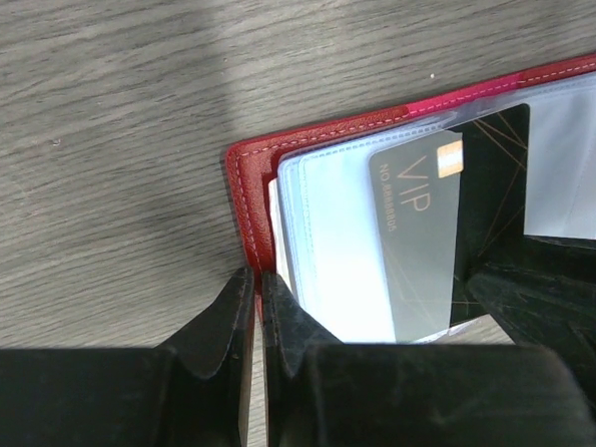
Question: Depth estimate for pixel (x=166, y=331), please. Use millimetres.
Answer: 149

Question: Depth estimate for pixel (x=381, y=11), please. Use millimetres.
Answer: 124

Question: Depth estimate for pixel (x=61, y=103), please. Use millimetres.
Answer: 106

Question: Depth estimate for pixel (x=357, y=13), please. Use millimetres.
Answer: 122

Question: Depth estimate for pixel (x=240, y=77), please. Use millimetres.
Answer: 119

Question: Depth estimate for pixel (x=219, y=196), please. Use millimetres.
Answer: 133

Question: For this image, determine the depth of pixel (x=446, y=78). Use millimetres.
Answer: 142

